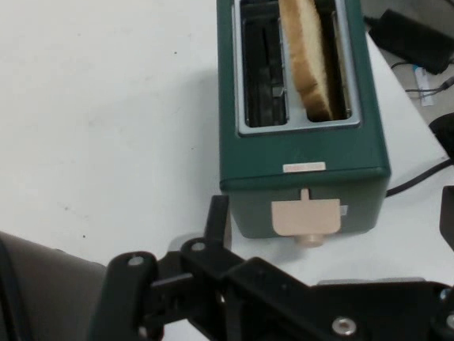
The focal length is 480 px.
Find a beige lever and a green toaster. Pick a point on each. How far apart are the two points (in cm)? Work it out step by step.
Beige lever: at (306, 217), depth ≈ 34.6 cm
Green toaster: at (304, 147), depth ≈ 35.2 cm
Gap across the image ≈ 5.1 cm
Depth gap = 35.2 - 34.6 = 0.6 cm
Straight-line distance = sqrt(gap across the image^2 + depth gap^2) = sqrt(5.1^2 + 0.6^2) = 5.1 cm
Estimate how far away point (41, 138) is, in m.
0.575
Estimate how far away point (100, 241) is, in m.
0.508
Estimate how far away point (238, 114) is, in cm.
37.2
